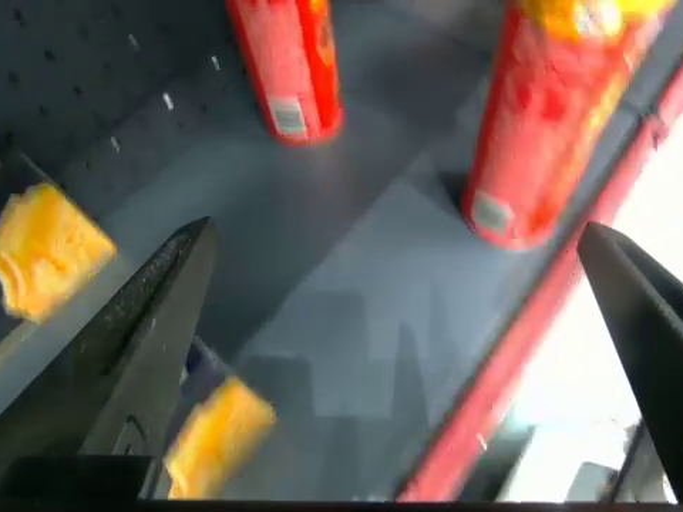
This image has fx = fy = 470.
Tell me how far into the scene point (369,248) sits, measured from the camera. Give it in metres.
0.320
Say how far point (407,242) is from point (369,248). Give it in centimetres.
2.7
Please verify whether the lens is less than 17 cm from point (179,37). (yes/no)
no
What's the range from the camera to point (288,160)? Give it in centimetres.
36.4
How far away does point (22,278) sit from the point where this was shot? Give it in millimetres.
298
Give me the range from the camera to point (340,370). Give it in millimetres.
280
